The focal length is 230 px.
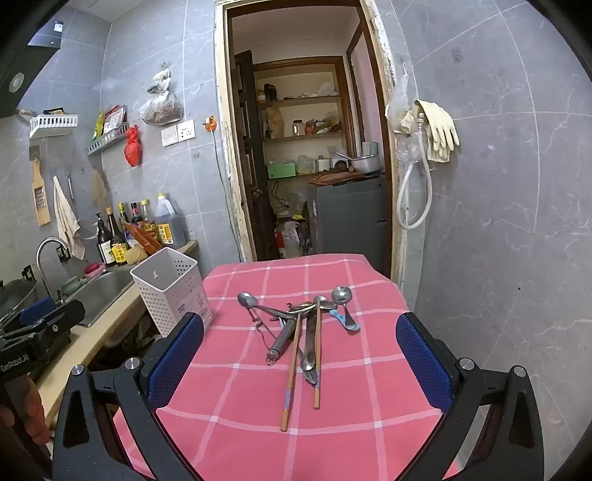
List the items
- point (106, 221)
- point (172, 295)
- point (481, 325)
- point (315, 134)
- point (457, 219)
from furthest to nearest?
1. point (315, 134)
2. point (106, 221)
3. point (457, 219)
4. point (481, 325)
5. point (172, 295)

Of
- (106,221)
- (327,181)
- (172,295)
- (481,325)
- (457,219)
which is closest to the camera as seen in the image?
(172,295)

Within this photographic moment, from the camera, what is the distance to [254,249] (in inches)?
42.37

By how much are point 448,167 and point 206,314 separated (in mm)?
897

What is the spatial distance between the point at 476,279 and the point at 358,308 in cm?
51.1

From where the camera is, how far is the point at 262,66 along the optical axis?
64.40 inches

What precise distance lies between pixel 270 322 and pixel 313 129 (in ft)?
6.639

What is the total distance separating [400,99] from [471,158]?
397mm

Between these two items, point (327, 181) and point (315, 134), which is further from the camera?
point (315, 134)

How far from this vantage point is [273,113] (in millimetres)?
1911

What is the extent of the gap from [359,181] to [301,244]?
0.865 meters

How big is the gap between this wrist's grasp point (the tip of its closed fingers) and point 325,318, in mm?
309

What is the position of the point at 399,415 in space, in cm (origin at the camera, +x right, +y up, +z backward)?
(12.6, -20.6, -20.7)

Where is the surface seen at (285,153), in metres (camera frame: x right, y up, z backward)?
(-0.124, 0.947, -2.118)

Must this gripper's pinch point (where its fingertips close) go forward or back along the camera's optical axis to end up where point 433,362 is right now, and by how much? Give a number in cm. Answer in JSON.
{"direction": "back", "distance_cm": 6.2}

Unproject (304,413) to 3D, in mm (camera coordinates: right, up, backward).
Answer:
(9, -210, -238)

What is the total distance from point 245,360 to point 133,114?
47.13 inches

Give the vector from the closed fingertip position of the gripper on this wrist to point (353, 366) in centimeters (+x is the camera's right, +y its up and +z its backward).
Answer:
(8.1, -13.5, -17.0)

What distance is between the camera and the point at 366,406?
23.2 cm

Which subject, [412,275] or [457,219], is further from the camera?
[412,275]

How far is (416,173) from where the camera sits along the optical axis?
2.728ft

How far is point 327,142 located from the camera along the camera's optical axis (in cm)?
207.6

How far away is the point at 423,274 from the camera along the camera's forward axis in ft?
3.303

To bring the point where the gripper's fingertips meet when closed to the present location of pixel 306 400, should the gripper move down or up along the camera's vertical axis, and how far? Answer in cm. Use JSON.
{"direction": "down", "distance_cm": 16.5}

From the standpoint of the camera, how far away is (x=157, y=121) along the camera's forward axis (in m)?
0.724

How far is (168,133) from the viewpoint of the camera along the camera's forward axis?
2.636 ft
